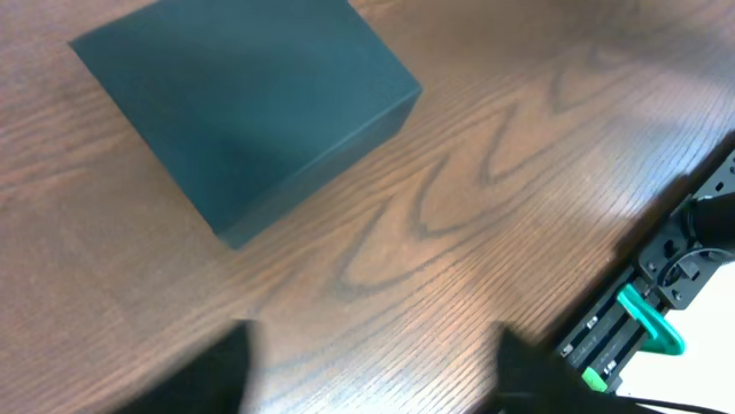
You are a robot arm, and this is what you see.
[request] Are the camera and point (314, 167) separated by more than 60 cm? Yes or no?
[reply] No.
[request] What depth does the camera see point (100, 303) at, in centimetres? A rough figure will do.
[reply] 30 cm.
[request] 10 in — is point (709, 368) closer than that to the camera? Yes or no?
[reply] No.
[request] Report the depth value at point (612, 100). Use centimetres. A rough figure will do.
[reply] 46 cm.
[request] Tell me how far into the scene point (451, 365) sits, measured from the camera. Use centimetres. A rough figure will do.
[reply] 34 cm.
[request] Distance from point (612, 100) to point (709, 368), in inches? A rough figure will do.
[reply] 12 in.
